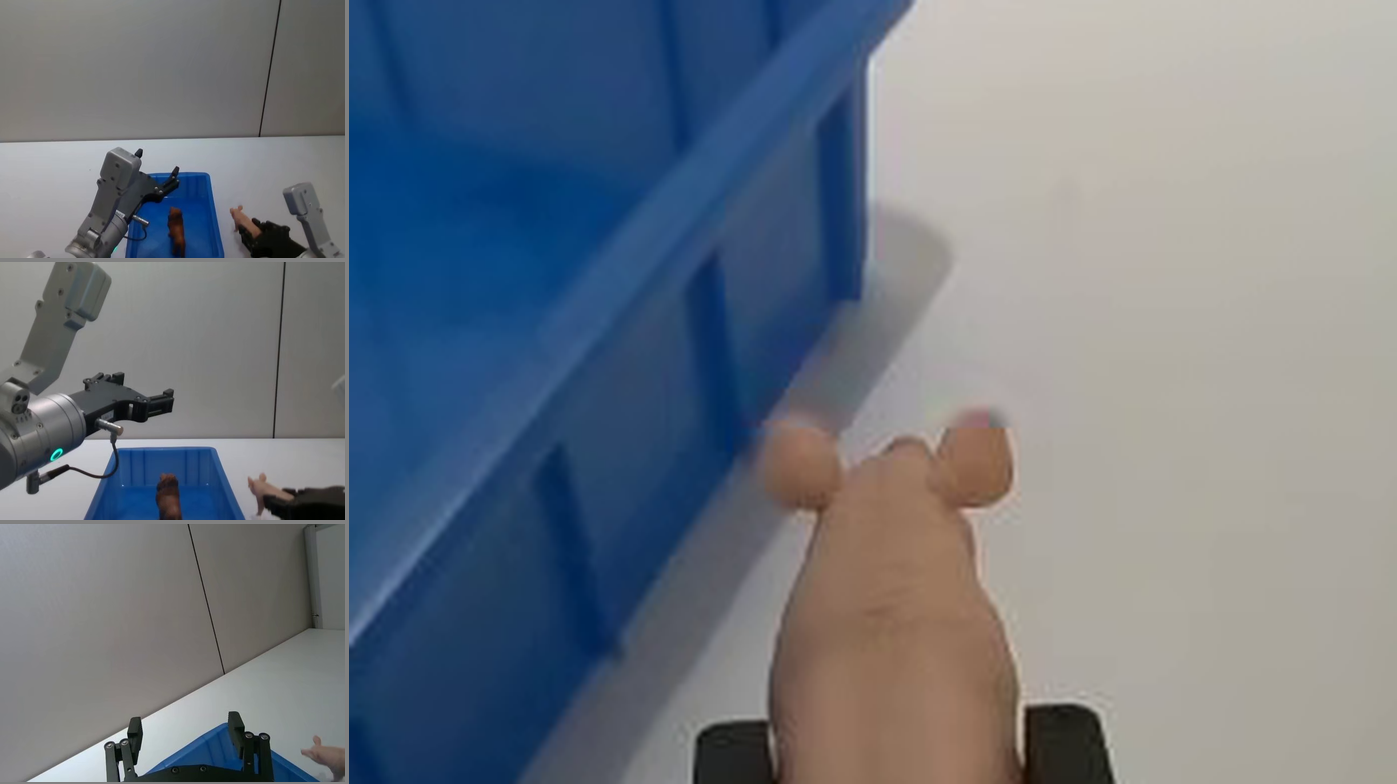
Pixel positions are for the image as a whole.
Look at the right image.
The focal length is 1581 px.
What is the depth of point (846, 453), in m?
0.292
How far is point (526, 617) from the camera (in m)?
0.226
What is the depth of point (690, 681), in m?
0.256
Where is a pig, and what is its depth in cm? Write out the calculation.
Position in the image: (891, 730)
Edge pixels: (774, 761), (1017, 745)
Size in the image = √((1017 - 774)² + (761 - 745)²) = 244 px
Real size ≈ 2.5 cm
Depth = focal length · real size / size in the image = 1581 · 2.5 / 244 = 16.2 cm
